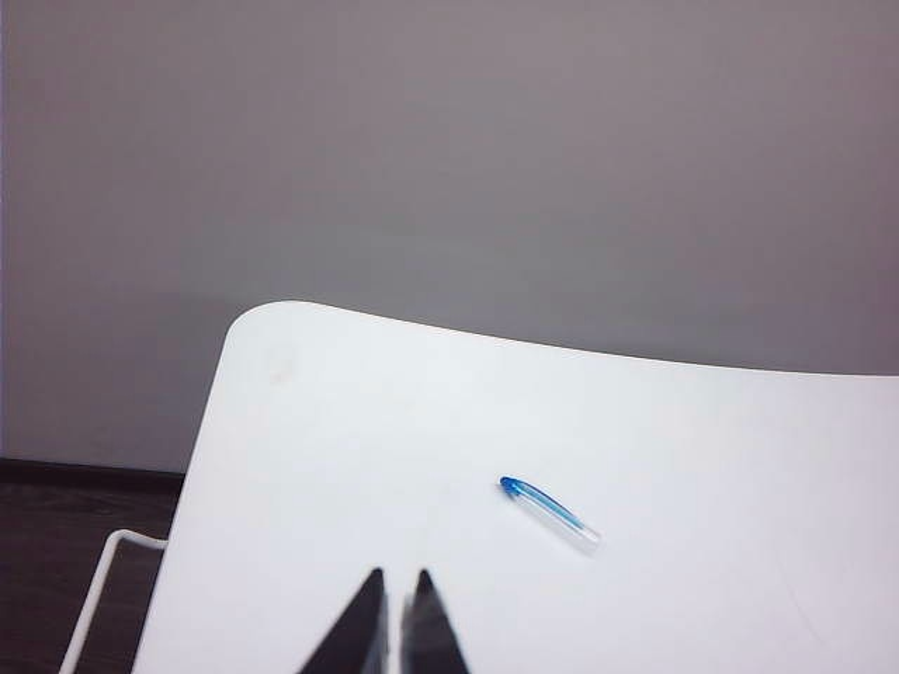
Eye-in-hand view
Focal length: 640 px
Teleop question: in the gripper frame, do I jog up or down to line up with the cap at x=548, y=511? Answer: Down.
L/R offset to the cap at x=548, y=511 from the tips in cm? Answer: Right 5.7 centimeters.
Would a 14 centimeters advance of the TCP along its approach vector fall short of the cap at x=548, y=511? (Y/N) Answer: Y.
